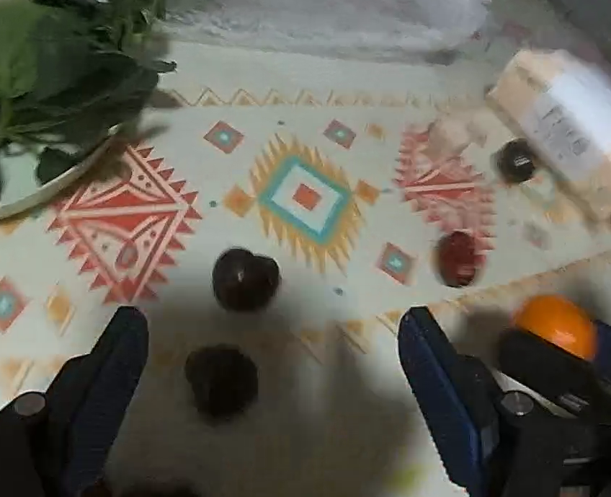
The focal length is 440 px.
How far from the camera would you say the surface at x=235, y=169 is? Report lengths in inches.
Looks like 8.8 inches.
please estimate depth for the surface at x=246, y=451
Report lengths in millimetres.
Around 155 millimetres.
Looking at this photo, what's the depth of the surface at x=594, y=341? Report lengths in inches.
Roughly 6.0 inches.
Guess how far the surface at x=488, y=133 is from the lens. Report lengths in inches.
The depth is 12.1 inches.
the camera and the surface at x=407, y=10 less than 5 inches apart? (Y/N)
N
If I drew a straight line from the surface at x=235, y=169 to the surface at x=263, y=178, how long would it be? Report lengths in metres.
roughly 0.015 metres
